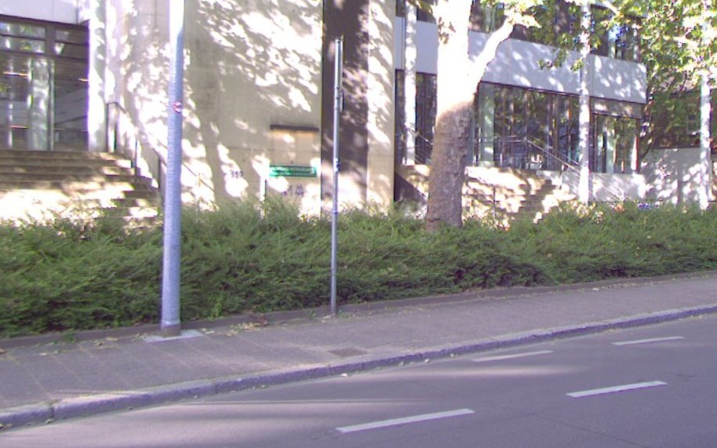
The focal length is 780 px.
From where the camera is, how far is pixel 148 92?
669 inches

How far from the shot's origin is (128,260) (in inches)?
345

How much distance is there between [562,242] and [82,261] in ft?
24.5

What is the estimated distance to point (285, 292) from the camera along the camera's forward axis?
30.5 feet

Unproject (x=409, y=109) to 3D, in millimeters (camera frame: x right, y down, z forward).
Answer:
(1435, -3032, 21327)

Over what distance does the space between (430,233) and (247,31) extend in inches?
330

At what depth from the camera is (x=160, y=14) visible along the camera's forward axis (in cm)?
1688

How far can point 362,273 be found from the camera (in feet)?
32.8

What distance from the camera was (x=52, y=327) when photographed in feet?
26.4

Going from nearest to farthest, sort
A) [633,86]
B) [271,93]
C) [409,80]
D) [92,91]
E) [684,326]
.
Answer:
[684,326]
[92,91]
[271,93]
[409,80]
[633,86]

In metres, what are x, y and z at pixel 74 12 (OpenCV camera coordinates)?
(-7.07, -5.10, 20.20)

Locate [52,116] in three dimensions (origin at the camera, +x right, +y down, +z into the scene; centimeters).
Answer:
(-786, -271, 2109)

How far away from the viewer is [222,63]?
56.6ft

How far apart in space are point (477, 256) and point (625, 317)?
7.33 feet

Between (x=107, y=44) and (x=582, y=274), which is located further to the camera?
(x=107, y=44)

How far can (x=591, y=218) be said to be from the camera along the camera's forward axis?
13.9 metres

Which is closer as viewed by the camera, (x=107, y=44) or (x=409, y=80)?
(x=107, y=44)

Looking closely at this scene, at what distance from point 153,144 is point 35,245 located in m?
8.29

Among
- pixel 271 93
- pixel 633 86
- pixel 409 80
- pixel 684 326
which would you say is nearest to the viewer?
pixel 684 326

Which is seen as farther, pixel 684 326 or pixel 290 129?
pixel 290 129

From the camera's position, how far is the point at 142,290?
27.9 ft

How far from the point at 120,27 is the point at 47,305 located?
1080 centimetres

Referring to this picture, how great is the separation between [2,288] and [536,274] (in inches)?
288
